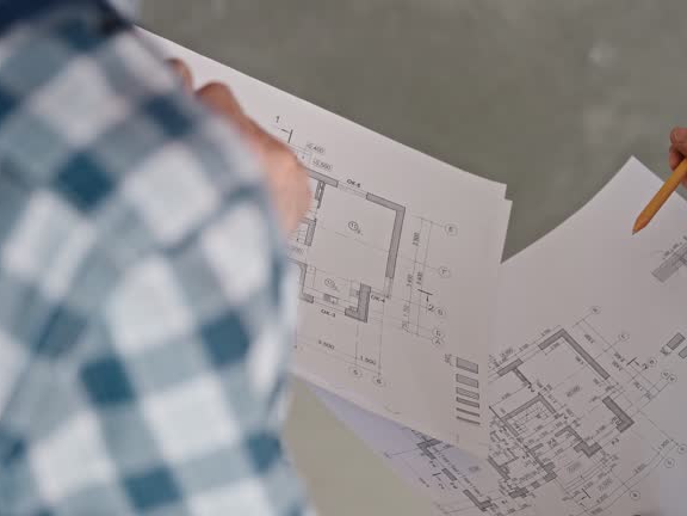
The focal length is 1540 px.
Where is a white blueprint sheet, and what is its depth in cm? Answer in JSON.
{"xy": [387, 263], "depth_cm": 105.3}
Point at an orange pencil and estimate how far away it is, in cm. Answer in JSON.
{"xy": [666, 190], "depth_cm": 106.5}
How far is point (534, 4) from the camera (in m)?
1.187
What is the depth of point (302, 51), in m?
1.130
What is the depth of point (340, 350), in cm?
100.0
